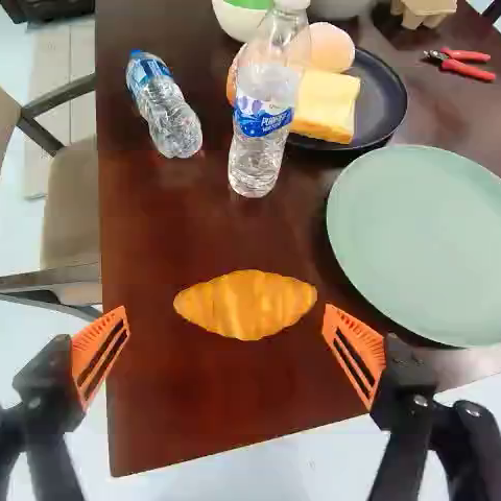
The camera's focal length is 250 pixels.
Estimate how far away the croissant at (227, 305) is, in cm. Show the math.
Actual size ≈ 13.7 cm
Endpoints: (173, 305), (312, 305)
Size in pixels = 312 - 173 = 139 px
Depth = focal length × actual size / size in pixels = 250 × 13.7 / 139 = 24.6 cm
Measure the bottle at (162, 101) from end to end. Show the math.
Actual size ≈ 16.7 cm
Endpoints: (138, 50), (188, 157)
Size in pixels = √((188 - 138)² + (157 - 50)²) = 118 px
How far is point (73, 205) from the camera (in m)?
0.599
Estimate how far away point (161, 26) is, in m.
0.455
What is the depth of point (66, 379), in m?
0.112
